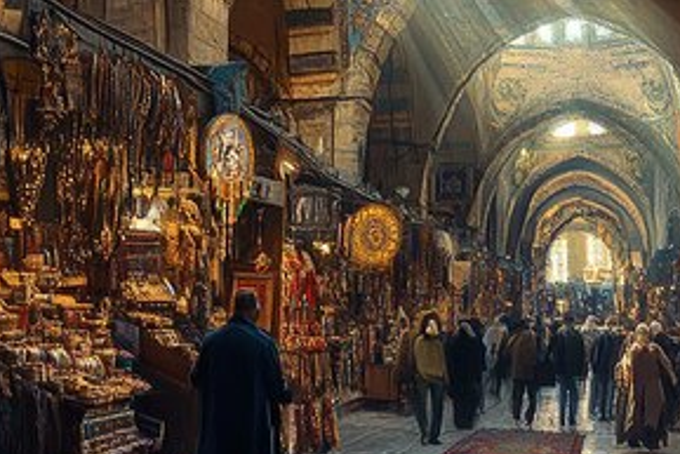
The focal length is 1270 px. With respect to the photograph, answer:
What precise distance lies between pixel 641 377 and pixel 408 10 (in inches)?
283

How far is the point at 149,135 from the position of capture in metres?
7.88

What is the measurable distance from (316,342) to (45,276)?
12.3 feet

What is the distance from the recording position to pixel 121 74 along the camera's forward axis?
739 cm

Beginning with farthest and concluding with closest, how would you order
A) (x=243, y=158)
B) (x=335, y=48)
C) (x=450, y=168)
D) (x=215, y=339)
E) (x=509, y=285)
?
(x=509, y=285) → (x=450, y=168) → (x=335, y=48) → (x=243, y=158) → (x=215, y=339)

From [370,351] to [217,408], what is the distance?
33.5 feet

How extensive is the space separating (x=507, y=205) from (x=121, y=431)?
27275 mm

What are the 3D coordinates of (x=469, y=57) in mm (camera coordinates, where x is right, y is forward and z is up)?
(2144, 20918, 2807)

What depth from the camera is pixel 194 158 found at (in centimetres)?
868

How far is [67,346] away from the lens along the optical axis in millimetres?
7172

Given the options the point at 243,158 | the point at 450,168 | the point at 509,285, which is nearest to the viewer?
the point at 243,158

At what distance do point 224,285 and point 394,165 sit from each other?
36.1ft

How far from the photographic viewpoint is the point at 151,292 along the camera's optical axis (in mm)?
8896

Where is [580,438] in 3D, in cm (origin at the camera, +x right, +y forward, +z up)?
(236, 1245, -208)

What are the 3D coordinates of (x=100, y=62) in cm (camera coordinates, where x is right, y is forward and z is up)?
(-133, 711, 91)

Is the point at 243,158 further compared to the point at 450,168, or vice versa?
the point at 450,168

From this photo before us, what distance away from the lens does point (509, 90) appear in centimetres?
2595

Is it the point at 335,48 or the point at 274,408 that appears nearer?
the point at 274,408

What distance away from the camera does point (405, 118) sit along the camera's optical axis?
67.5ft

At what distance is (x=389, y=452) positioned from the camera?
10822 millimetres

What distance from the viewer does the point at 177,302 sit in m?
9.07

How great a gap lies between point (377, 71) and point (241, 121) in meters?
7.86

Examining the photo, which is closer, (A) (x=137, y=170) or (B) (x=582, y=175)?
(A) (x=137, y=170)
